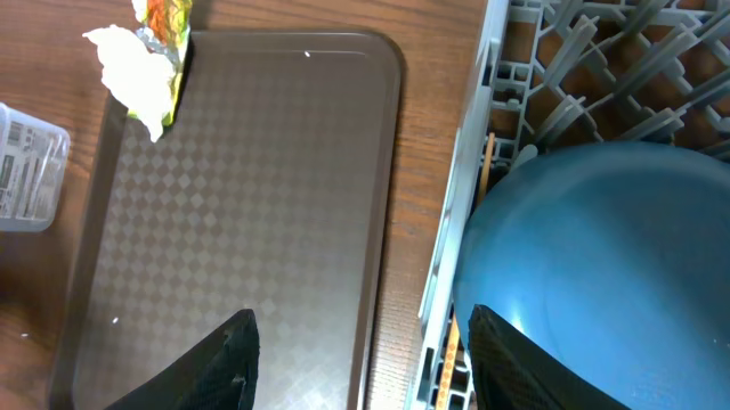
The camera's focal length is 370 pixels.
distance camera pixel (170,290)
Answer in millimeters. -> It's about 350 mm away.
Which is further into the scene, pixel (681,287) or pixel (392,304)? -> Probably pixel (392,304).
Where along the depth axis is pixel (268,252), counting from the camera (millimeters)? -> I'd say 338 mm.
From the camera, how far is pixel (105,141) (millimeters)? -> Close to 382 mm.
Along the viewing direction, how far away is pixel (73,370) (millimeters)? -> Roughly 357 mm from the viewpoint.
